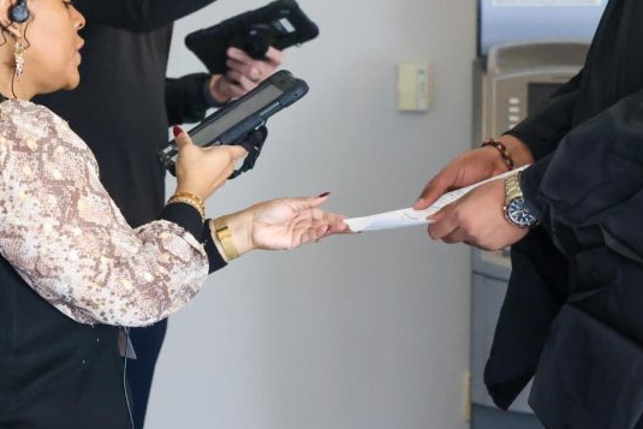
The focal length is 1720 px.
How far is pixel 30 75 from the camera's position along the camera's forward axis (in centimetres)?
238

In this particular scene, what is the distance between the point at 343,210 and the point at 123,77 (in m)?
1.76

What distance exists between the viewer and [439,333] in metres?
4.84

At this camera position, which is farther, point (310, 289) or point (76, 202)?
point (310, 289)

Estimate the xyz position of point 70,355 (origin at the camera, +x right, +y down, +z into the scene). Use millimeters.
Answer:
(-338, 190, 2297)

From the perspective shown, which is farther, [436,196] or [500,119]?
[500,119]

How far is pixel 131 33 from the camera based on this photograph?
10.3 feet

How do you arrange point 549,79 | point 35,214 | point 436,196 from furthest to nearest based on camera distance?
point 549,79 → point 436,196 → point 35,214

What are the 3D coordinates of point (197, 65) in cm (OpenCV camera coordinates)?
(-35, -42, 485)

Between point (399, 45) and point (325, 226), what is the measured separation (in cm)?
228

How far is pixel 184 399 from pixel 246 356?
0.72ft

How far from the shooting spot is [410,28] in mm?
4763

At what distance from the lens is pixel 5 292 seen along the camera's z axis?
2.23m

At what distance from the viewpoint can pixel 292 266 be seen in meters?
4.84

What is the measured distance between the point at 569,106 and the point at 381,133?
79.6 inches

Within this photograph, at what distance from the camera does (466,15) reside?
4754 mm

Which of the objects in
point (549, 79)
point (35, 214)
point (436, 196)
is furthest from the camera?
point (549, 79)

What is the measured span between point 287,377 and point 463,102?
0.92 metres

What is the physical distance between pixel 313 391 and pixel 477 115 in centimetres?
90

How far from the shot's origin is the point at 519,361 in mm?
2590

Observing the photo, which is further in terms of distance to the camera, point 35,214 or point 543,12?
point 543,12

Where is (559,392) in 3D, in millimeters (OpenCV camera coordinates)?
(325, 244, 2389)

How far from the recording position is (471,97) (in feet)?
15.6
